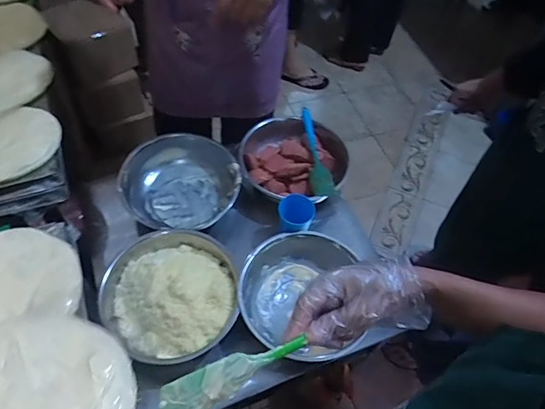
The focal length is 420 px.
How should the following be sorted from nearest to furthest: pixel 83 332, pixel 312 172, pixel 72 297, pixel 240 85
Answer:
pixel 83 332 < pixel 72 297 < pixel 312 172 < pixel 240 85

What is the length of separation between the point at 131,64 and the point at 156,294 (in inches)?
44.95

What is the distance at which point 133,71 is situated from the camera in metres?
1.65

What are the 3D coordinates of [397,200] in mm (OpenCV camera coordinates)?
(546, -17, 1831)

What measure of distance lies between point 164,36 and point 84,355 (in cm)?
85.1

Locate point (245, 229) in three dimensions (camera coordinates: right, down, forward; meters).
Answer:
(-0.063, 0.059, 0.983)

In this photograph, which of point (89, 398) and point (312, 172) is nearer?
point (89, 398)

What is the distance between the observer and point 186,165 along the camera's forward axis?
1.04m

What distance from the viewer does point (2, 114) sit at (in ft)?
2.79

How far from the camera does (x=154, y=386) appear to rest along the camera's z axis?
0.75 m

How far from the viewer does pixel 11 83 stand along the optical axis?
945mm

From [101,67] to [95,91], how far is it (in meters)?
0.09

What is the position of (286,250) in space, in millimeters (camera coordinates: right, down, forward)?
(29, 98, 900)

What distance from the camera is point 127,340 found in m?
0.79

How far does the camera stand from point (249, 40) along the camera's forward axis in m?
1.04

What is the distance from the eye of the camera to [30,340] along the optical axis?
39.3 centimetres

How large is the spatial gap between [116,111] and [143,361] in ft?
4.09

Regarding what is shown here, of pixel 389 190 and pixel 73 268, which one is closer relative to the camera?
pixel 73 268

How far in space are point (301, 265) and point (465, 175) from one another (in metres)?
1.28

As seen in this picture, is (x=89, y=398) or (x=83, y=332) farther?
(x=83, y=332)

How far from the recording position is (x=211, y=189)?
103.6 centimetres

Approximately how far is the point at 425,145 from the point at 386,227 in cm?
57.2

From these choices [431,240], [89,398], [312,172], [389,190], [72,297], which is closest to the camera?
[89,398]
